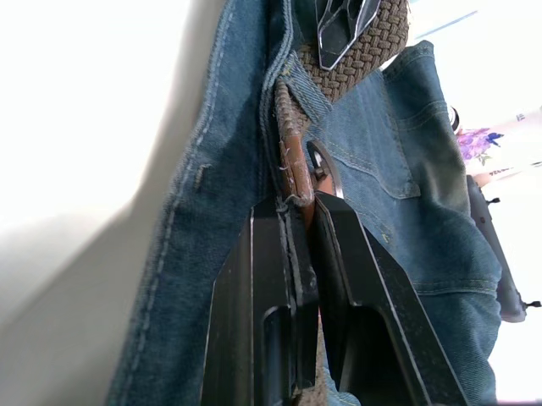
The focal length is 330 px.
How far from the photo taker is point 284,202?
8.8 centimetres

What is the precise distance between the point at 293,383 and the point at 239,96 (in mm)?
100

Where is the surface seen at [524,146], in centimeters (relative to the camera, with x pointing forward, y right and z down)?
(50.0, 38.6, -8.0)

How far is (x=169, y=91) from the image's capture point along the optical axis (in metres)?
0.121

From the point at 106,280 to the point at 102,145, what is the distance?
3.9 cm

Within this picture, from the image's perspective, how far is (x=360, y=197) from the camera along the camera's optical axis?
0.779 feet

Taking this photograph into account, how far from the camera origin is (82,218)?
0.288 ft

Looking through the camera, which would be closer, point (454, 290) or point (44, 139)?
point (44, 139)

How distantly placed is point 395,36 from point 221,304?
0.145 metres

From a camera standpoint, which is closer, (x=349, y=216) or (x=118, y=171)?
(x=349, y=216)

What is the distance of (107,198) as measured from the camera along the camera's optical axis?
94 millimetres

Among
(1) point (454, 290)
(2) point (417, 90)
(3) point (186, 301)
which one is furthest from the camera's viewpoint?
(2) point (417, 90)

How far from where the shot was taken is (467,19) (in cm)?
68.5

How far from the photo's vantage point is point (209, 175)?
10.7 cm

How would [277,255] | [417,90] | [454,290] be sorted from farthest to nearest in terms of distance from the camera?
[417,90] > [454,290] > [277,255]

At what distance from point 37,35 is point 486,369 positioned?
30.3cm

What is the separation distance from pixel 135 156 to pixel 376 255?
0.253 feet

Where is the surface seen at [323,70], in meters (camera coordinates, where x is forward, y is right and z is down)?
(0.152, 0.024, -0.059)

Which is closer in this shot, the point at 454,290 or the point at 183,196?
the point at 183,196

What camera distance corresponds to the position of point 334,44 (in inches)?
5.74

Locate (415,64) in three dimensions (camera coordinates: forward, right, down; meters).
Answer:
(0.358, 0.157, -0.146)

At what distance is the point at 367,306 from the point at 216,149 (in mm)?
75

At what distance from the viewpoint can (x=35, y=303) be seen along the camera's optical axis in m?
0.076
